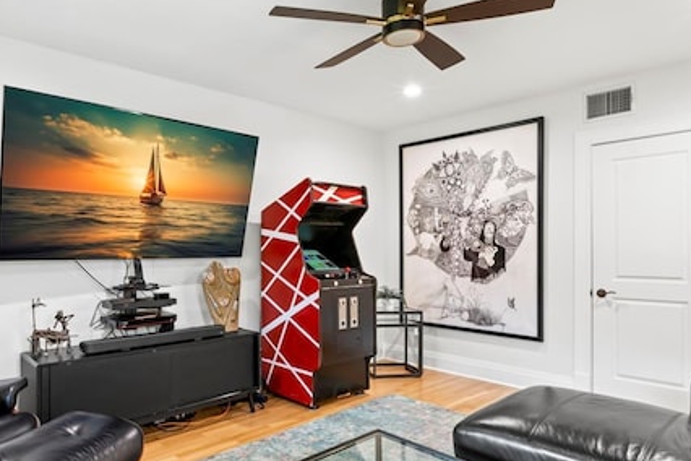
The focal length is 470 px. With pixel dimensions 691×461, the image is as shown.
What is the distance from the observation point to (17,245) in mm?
2760

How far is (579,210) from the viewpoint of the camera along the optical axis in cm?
423

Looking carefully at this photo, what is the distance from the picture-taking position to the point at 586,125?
4.21 metres

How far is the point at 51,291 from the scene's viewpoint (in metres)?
3.02

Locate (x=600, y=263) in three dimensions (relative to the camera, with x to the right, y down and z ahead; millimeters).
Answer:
(2068, 283, 4108)

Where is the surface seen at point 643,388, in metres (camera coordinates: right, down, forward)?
(2.28, 1.24, 3.88)

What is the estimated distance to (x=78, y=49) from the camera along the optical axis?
10.1 feet

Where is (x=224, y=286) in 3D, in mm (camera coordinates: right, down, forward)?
(-1005, 463, 3778)

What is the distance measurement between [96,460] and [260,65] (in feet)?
9.00

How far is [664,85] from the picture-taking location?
3865 mm

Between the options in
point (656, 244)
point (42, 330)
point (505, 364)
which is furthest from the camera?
point (505, 364)

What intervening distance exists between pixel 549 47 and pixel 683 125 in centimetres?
126

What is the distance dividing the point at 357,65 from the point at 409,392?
2754mm

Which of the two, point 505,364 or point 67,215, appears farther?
point 505,364

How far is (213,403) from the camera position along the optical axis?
338cm

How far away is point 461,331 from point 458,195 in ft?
4.51

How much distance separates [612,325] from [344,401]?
2.26 m

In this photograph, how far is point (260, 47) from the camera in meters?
3.16

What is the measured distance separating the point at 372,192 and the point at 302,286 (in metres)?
1.98

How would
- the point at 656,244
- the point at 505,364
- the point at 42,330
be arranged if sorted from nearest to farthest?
the point at 42,330
the point at 656,244
the point at 505,364

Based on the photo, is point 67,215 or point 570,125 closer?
point 67,215

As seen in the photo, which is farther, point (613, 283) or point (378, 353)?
point (378, 353)

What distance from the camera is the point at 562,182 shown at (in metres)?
4.34
